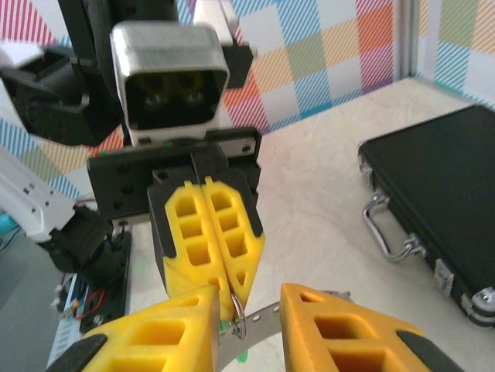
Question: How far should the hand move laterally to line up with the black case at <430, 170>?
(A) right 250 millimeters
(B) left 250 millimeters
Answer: (A) right 250 millimeters

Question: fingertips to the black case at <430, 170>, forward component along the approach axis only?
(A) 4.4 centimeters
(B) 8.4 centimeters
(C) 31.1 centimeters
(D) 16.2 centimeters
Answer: (C) 31.1 centimeters

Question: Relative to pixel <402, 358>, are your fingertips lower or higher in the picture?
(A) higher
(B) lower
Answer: (A) higher

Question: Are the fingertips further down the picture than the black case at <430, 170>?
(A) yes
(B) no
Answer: (A) yes

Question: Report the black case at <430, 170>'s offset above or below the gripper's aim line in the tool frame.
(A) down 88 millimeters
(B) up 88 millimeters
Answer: (A) down 88 millimeters

